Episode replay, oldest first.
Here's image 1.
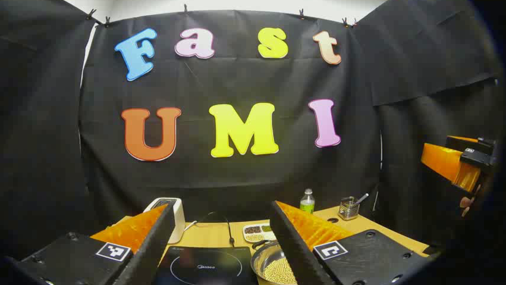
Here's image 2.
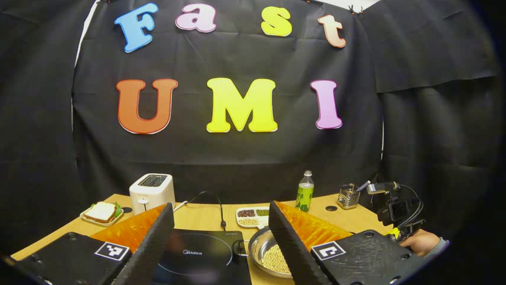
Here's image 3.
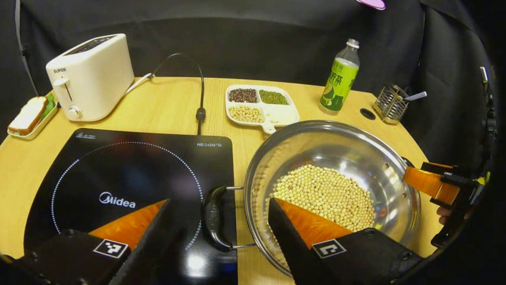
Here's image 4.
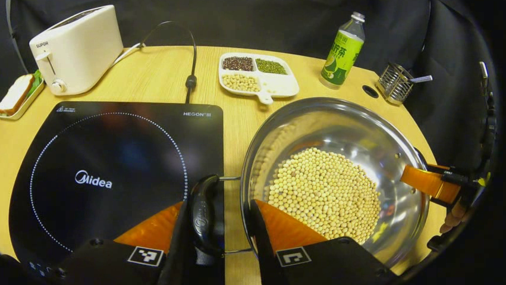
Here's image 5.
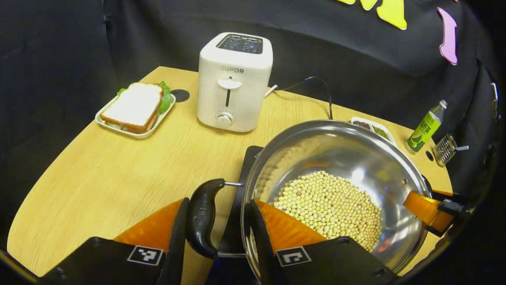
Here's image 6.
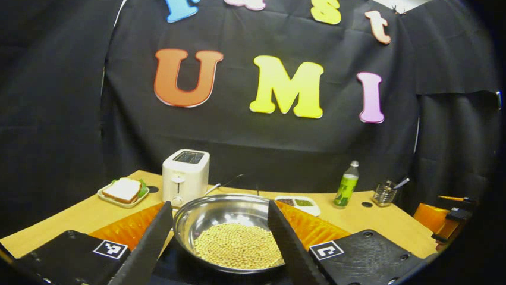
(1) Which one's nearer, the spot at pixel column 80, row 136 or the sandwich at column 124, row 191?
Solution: sandwich at column 124, row 191
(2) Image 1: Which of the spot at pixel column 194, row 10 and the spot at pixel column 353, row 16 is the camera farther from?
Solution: spot at pixel column 353, row 16
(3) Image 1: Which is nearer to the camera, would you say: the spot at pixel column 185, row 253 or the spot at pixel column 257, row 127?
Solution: spot at pixel column 185, row 253
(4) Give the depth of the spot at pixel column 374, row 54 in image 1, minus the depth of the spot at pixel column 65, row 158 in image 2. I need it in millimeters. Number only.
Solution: 366
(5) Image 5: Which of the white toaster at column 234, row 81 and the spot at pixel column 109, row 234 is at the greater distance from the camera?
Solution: white toaster at column 234, row 81
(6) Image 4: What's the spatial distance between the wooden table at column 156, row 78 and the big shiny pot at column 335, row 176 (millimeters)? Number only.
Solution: 352
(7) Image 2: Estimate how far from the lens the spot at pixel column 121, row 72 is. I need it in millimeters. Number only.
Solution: 714
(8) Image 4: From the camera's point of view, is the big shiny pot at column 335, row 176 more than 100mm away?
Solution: yes
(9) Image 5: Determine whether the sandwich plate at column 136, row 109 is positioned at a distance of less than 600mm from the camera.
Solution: yes
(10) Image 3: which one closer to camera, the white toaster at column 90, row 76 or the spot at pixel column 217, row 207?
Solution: spot at pixel column 217, row 207
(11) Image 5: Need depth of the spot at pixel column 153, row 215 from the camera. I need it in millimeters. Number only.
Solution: 105
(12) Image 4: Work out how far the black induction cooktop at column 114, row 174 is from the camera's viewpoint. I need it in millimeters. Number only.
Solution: 148
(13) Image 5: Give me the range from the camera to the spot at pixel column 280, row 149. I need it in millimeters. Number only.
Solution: 201
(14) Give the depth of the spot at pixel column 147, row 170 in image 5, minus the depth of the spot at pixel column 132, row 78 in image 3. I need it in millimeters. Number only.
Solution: -159
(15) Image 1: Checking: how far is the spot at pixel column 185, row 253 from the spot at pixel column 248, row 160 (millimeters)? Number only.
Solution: 571
